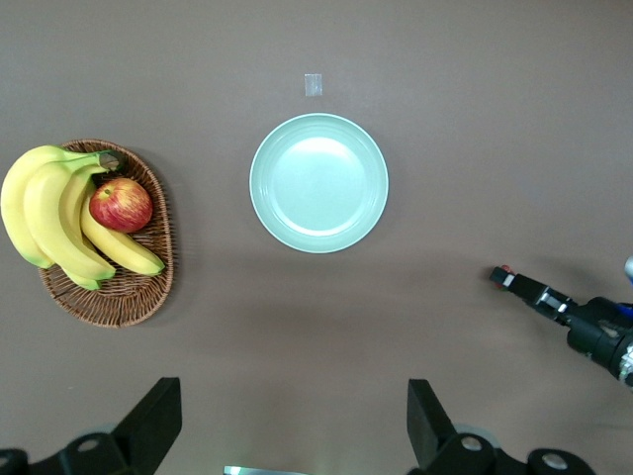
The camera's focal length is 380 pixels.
I need to point straight at the pale mint-green plate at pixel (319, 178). How much left/right, how much up/down in m? Tell me briefly. Answer: 0.010 meters right and 0.119 meters up in the gripper frame.
What is the forward (approach-axis) distance from the jaw tips to the red-yellow apple in m? Tell me briefly. Answer: Roughly 0.348 meters.
Find the gripper displacement, left-right and up-down in the camera view, that aligns it with the red-yellow apple. Measure in m. Answer in a sentence. Answer: Go 0.252 meters left and 0.078 meters up.
In gripper-forward terms, how far away is the pale mint-green plate from the tips in m? Tell me briefly. Answer: The pale mint-green plate: 0.413 meters.
